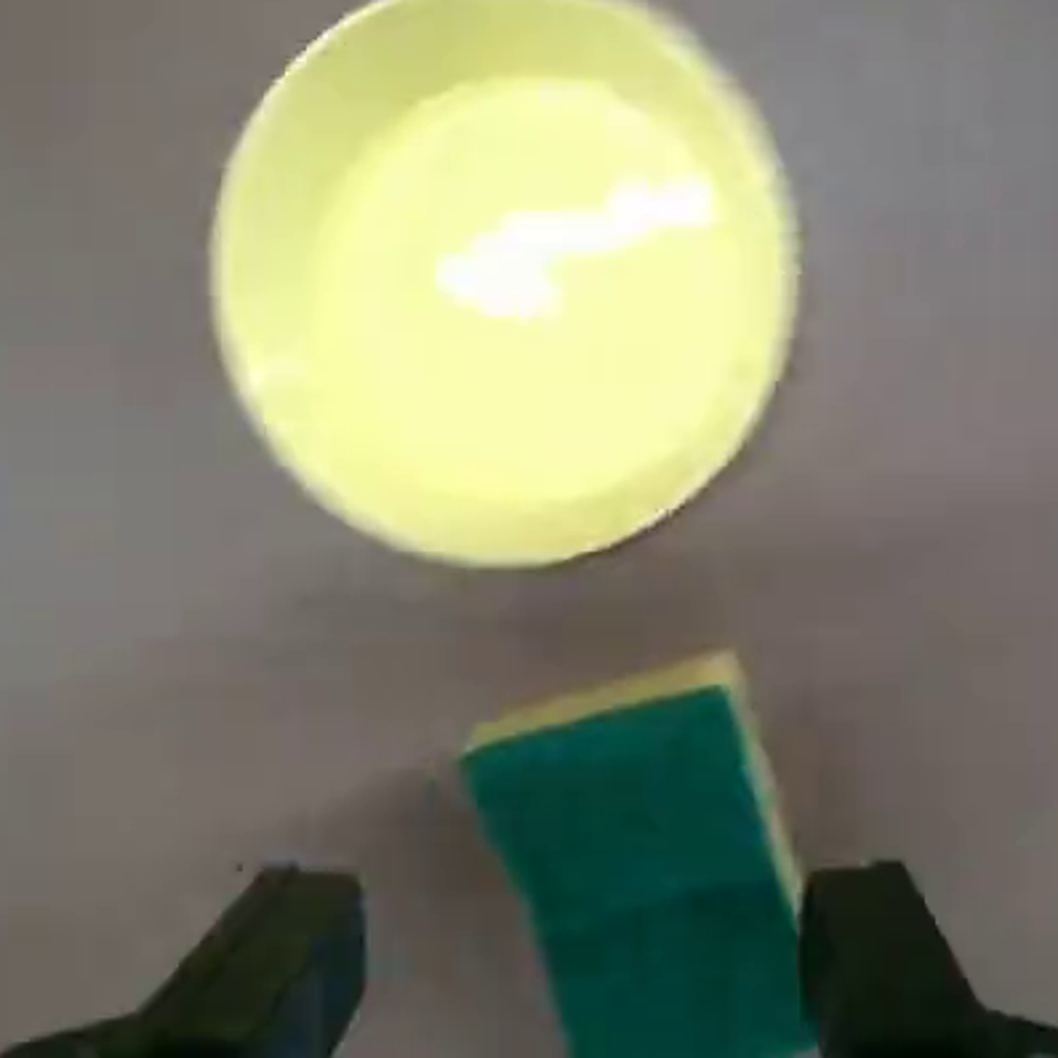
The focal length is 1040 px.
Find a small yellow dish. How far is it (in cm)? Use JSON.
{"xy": [502, 251], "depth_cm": 25.0}
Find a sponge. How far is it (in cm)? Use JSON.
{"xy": [627, 798], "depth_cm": 24.5}
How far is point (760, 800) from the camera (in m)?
0.249
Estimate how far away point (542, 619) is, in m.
0.269
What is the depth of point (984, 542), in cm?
26.3
